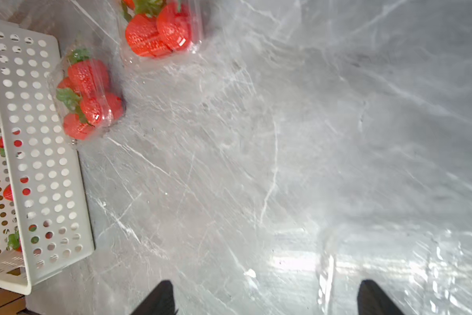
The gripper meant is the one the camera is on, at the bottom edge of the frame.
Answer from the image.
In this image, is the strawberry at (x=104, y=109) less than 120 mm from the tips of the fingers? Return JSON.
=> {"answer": false}
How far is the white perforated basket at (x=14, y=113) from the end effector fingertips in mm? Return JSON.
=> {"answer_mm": 430}
